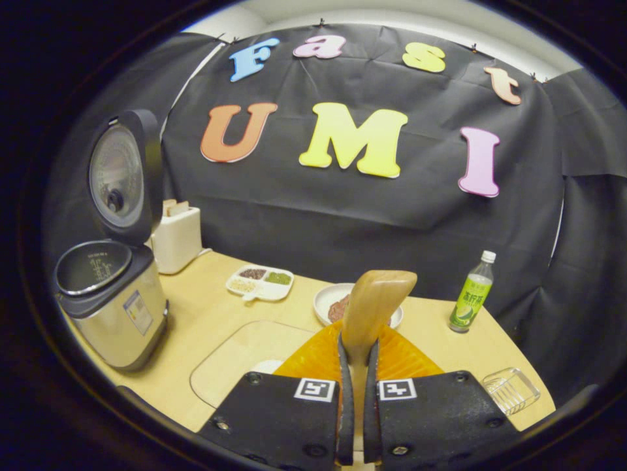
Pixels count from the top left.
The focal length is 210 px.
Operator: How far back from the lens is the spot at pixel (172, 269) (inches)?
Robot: 18.2 in.
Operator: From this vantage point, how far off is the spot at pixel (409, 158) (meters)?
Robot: 0.598 m.
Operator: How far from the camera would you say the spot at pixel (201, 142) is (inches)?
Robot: 26.9 in.
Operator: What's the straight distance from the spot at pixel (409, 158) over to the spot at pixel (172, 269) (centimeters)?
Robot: 80.9 cm.
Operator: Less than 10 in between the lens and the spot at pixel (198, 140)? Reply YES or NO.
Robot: NO.
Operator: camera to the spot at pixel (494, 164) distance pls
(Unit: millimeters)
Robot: 484 mm.
